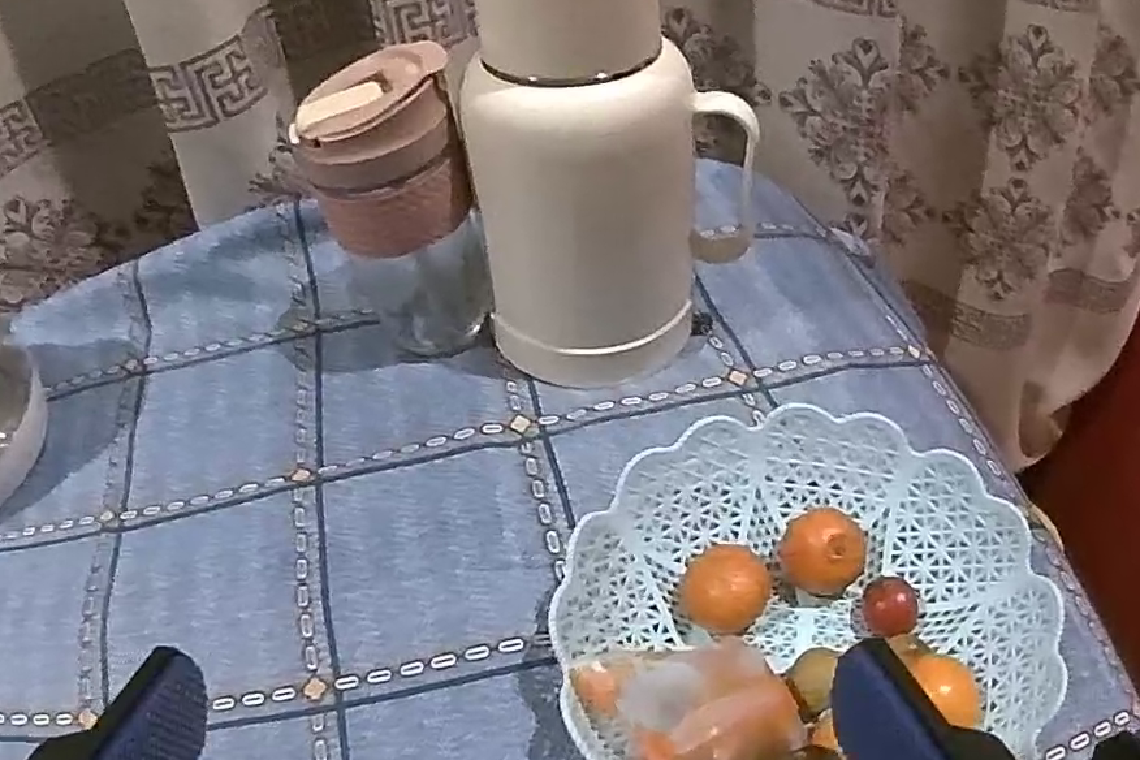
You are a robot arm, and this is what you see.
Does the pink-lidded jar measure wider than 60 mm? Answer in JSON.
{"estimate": true}
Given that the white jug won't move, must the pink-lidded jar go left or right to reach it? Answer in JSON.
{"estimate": "right"}
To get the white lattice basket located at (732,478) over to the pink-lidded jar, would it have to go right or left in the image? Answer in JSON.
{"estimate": "left"}
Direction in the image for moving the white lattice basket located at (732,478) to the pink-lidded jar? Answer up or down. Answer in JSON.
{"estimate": "up"}
